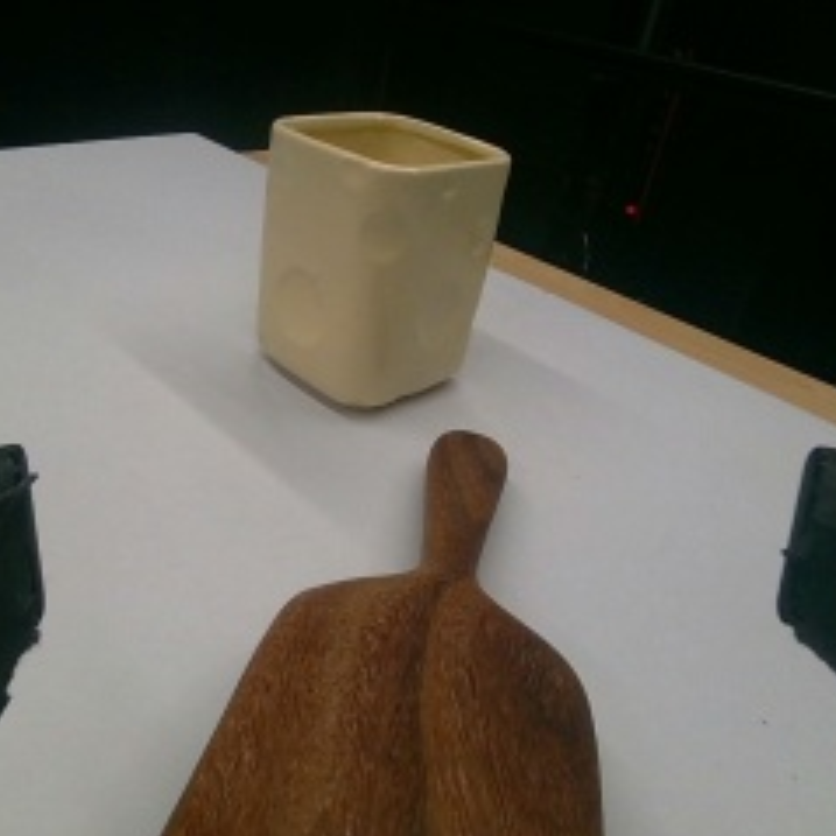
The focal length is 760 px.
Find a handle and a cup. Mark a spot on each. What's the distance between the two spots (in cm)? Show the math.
Handle: at (470, 463), depth ≈ 27.2 cm
Cup: at (386, 183), depth ≈ 27.7 cm
Offset in the image plane ≈ 10.6 cm
Depth offset = 27.7 - 27.2 = 0.5 cm
Total distance = sqrt(offset in the image plane^2 + depth offset^2) = sqrt(10.6^2 + 0.5^2) = 10.6 cm
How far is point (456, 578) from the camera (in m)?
0.21
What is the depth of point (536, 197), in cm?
171.4
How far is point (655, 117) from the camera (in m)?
1.83
